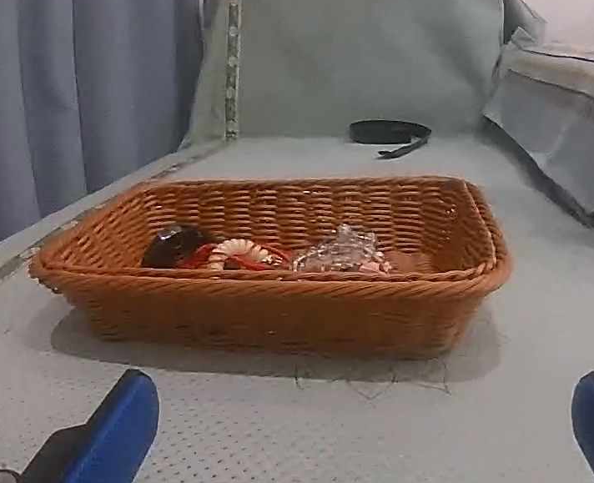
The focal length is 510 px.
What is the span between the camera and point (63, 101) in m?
0.840

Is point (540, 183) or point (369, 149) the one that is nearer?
point (540, 183)

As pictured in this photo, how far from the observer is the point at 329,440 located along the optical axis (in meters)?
0.226

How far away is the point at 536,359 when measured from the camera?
0.897 ft

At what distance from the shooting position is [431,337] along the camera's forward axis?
0.883 ft

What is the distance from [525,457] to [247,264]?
0.199 metres

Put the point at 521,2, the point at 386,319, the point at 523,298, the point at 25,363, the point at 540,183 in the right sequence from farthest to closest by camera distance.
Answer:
1. the point at 521,2
2. the point at 540,183
3. the point at 523,298
4. the point at 25,363
5. the point at 386,319

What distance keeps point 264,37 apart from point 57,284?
1107 mm

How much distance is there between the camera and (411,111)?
1.186m

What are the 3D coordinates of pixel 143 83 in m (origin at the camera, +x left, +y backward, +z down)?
(0.376, -1.154, -0.373)

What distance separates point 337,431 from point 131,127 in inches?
37.75

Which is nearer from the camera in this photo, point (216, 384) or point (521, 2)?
point (216, 384)

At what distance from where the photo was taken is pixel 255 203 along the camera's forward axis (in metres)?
0.433

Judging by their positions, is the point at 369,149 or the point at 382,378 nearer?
the point at 382,378

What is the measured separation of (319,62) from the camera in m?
1.222

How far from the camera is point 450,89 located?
3.817 ft

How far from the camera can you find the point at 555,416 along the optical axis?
0.733 ft

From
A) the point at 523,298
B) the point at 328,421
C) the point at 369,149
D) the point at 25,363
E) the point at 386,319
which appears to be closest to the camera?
the point at 328,421

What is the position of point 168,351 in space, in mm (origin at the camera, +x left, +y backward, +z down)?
(82, -310, 68)

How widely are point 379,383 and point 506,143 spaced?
34.21 inches

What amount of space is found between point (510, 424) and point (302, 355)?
126 mm

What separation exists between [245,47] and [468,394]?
118.4 cm

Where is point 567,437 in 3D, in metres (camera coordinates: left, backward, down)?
(-0.127, -0.208, 0.095)
